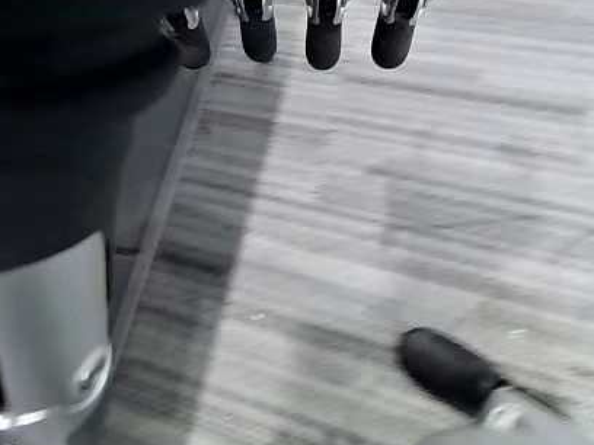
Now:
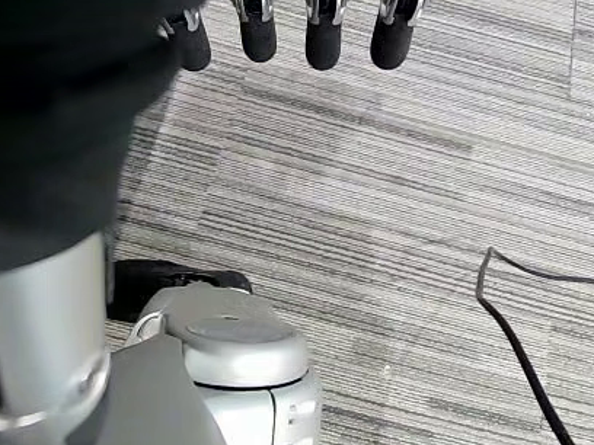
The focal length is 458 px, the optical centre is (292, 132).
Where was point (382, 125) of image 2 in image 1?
[482, 98]
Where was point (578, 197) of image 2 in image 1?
out of view
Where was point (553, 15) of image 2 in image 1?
out of view
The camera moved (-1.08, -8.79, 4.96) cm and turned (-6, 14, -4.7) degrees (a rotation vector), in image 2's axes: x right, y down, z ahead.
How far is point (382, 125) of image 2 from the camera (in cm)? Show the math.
In image 1: (482, 98)
Lens distortion: small
Without the rotation = (482, 98) rotated by (6, -14, 4.7) degrees = (366, 63)
Disparity in y = 63 - 125 = -62 px
Pixels from centre = 63 - 132 = -69 px
Depth = (focal length * move down - pixels from centre * move ahead) / disparity = (458 * (-8.79) - (-69) * 4.96) / (-62) = (-4025.82 - (-342.24)) / (-62) = -3683.58 / (-62) = 59.4 cm
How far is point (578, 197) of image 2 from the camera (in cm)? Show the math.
In image 1: out of view, so can't triangulate
Depth ~ 60.3 cm
